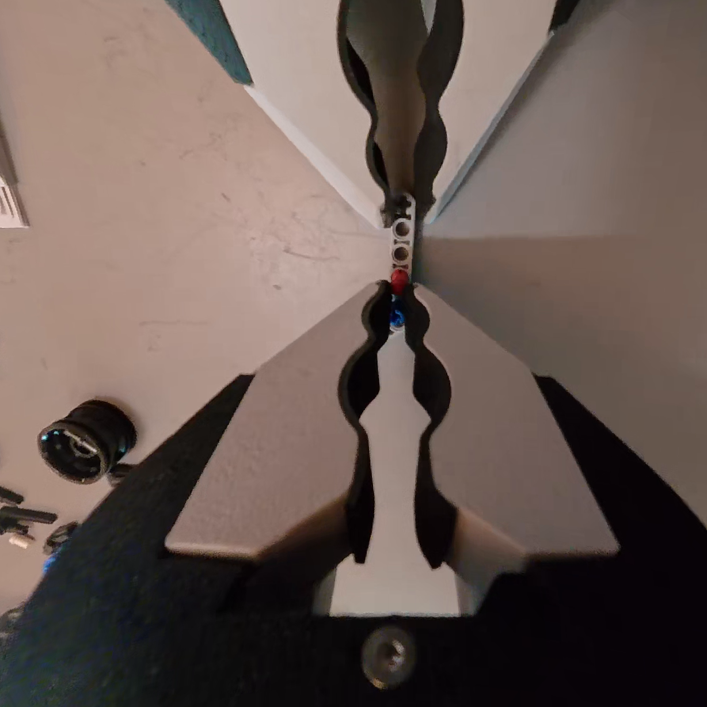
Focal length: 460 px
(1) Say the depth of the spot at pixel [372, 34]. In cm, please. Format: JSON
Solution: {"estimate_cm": 13.3}
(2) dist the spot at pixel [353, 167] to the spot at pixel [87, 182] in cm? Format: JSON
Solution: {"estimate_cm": 11.6}
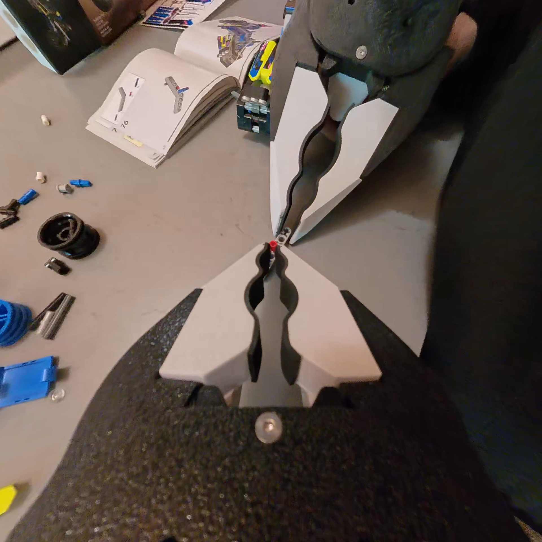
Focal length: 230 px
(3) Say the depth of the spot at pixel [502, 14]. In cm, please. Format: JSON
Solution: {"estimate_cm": 15.9}
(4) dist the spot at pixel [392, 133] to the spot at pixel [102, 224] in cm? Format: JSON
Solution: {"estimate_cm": 22.7}
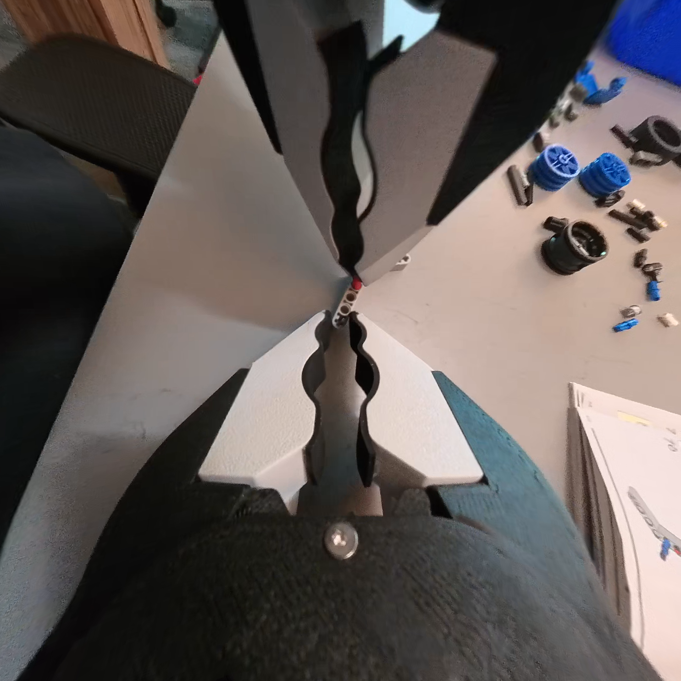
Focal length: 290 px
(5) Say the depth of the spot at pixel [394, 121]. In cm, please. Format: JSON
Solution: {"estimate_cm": 7.0}
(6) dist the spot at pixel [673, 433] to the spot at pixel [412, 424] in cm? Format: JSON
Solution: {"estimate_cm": 21.5}
